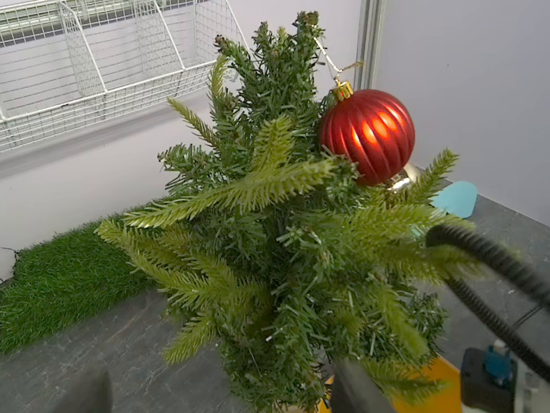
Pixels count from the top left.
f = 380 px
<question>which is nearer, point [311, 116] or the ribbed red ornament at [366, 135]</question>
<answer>The ribbed red ornament at [366, 135]</answer>
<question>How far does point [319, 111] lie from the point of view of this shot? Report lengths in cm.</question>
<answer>Roughly 27.9 cm</answer>
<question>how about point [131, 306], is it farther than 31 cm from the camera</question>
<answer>Yep</answer>
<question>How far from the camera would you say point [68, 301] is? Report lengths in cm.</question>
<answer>Roughly 52.5 cm</answer>
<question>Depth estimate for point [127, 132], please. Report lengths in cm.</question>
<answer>Roughly 64.2 cm</answer>
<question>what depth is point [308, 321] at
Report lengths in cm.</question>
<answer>Roughly 25.8 cm</answer>
